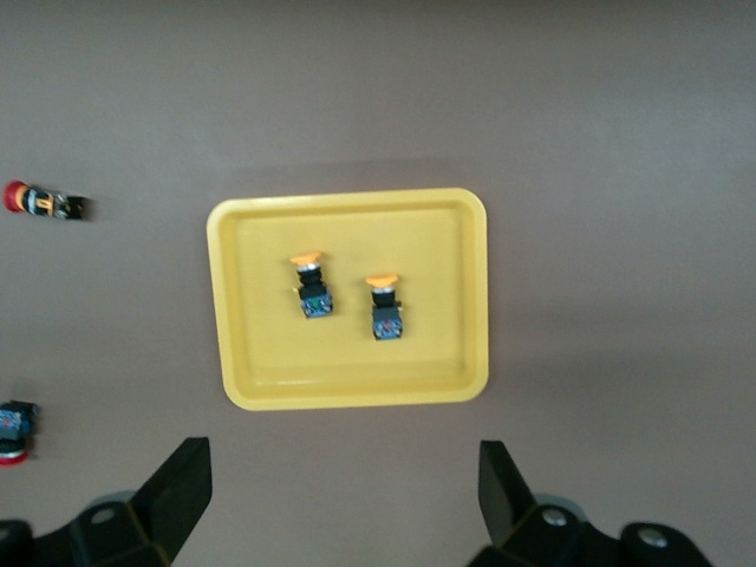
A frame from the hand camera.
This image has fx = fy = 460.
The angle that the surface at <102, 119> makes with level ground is 0 deg.
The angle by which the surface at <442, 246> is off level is 1 deg.
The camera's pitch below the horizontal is 81 deg.
